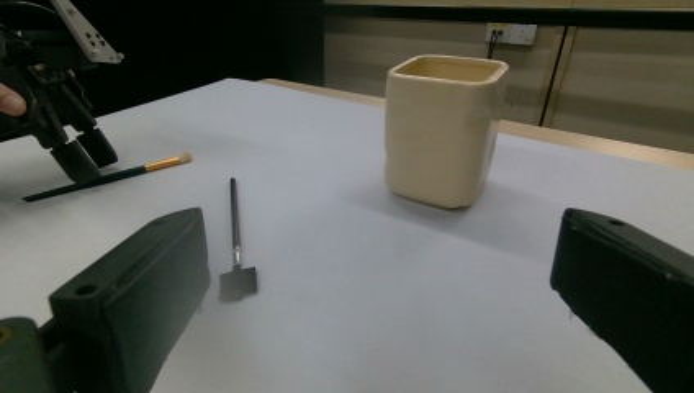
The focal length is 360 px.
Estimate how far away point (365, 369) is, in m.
0.187
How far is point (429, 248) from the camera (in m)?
0.265
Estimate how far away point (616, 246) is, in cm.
7.1
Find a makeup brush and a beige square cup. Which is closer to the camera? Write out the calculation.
Makeup brush: at (184, 159), depth ≈ 40.3 cm
Beige square cup: at (444, 89), depth ≈ 24.8 cm
Depths: 24.8 < 40.3
Answer: beige square cup
